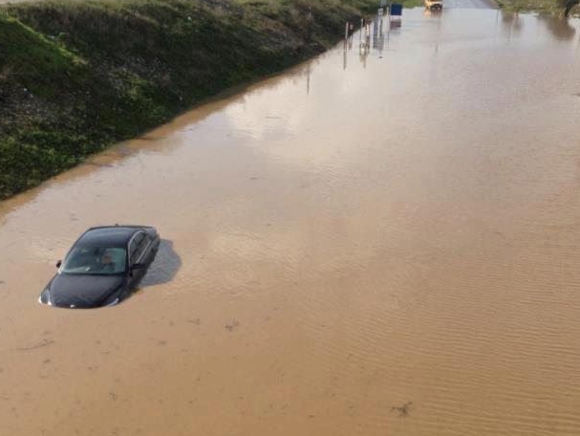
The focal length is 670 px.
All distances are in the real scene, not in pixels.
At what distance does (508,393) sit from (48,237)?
37.9ft

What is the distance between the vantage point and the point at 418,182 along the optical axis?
2151 cm

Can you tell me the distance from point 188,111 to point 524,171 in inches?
616

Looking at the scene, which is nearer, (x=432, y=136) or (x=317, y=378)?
(x=317, y=378)

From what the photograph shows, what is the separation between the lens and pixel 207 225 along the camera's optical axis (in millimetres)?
17612

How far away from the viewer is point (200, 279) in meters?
14.6

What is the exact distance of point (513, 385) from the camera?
1123cm

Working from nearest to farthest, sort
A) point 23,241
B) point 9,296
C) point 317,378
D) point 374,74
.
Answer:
1. point 317,378
2. point 9,296
3. point 23,241
4. point 374,74

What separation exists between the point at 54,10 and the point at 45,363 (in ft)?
84.3

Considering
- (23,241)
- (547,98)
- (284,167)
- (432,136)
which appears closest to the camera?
(23,241)

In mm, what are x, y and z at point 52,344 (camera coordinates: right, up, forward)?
(-4344, -2309, 11934)

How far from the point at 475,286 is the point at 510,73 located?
31605mm

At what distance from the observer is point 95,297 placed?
43.1ft

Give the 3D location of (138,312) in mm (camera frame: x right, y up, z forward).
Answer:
(-3045, -1886, 13190)

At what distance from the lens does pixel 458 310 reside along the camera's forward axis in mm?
13604

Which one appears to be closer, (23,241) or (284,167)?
(23,241)

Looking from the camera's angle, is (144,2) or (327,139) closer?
(327,139)

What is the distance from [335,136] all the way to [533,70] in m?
22.5

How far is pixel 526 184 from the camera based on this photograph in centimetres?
2139

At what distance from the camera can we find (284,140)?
86.2 feet

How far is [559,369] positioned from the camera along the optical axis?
11.7 m

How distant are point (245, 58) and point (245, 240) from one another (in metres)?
26.1

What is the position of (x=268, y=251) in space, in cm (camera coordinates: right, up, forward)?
(-51, -82, 1608)
